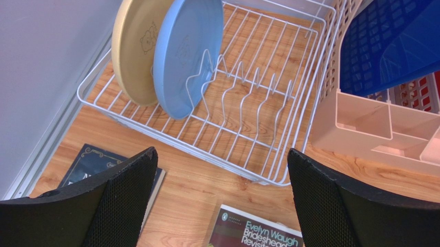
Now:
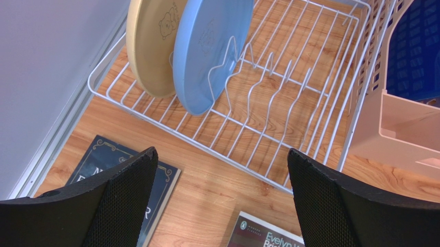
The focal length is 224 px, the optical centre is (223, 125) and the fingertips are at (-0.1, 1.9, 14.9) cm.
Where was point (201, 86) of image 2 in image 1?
[181, 94]
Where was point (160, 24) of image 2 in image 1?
[141, 41]
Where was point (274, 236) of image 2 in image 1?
[253, 224]
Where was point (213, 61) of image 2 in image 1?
[190, 72]
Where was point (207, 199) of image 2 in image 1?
[190, 196]
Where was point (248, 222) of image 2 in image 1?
[229, 213]
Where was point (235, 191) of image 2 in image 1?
[216, 188]
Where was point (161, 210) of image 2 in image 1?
[148, 209]
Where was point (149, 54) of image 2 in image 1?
[132, 66]
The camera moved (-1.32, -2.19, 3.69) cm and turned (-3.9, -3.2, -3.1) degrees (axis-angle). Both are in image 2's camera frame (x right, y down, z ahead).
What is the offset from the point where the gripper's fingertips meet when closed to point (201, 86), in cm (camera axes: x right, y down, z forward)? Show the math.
In image 1: (181, 94)
Lens distortion: small
Corrected for the turn = (181, 94) rotated by (3.9, 3.2, 3.1) degrees = (196, 77)
Disparity in y = 77 - 86 = -9 px, too small to triangulate
Estimated depth ~ 29.8 cm
Right of the camera = (x - centre x) * depth / focal length = (201 - 223) * 29.8 / 224 = -2.9 cm
Down from the camera = (y - centre y) * depth / focal length = (86 - 125) * 29.8 / 224 = -5.2 cm
Offset = (right, down, depth) - fingertips = (-2.9, -5.2, 29.8) - (-0.1, 1.9, 14.9) = (-2.8, -7.1, 14.9) cm
Would the fingertips close on that exact spot? no
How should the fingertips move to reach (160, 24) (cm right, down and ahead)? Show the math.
In image 1: (141, 41)
Lens distortion: small
Corrected for the turn = (141, 41) rotated by (3.9, 3.2, 3.1) degrees = (158, 21)
Disparity in y = 21 - 24 = -3 px, too small to triangulate
Estimated depth ~ 26.3 cm
Right of the camera = (x - centre x) * depth / focal length = (160 - 223) * 26.3 / 224 = -7.4 cm
Down from the camera = (y - centre y) * depth / focal length = (24 - 125) * 26.3 / 224 = -11.9 cm
Offset = (right, down, depth) - fingertips = (-7.4, -11.9, 26.3) - (-0.1, 1.9, 14.9) = (-7.3, -13.8, 11.4) cm
Would the fingertips close on that exact spot? no
